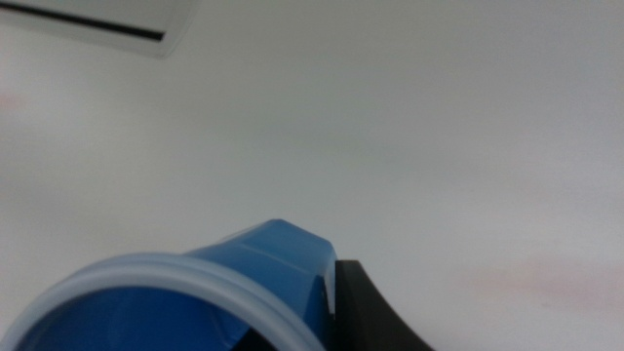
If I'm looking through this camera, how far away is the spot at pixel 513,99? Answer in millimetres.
338 millimetres.

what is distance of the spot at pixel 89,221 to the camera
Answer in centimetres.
42.8 centimetres.

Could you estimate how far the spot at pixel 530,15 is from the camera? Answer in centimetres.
34.9 centimetres.

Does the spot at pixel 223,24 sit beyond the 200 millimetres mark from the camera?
Yes.

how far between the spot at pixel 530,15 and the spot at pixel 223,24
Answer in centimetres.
27.2 centimetres.

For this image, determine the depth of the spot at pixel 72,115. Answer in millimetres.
457 millimetres.

